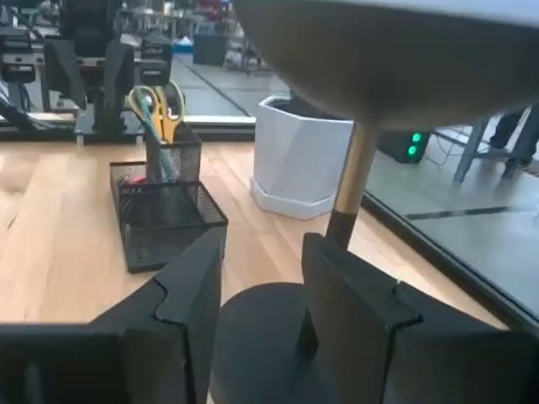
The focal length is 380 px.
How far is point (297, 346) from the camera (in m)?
0.294
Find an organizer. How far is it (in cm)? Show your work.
Pixel: (165, 212)
Endpoints: (118, 220), (213, 200)
Size in the image = √((213 - 118)² + (220 - 200)²) = 97 px
True size ≈ 12.2 cm
Distance from the camera = focal length × true size / size in the image = 380 × 12.2 / 97 = 47.8 cm
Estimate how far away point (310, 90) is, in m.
0.187
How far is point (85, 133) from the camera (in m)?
0.691
